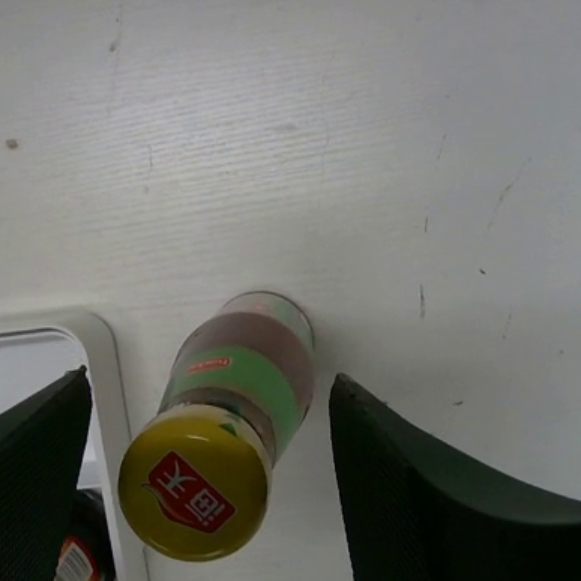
**Question:** distance from fingertips to the yellow-capped bottle (mm)? No need to be exact. Return JSON.
**Answer:** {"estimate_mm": 29}

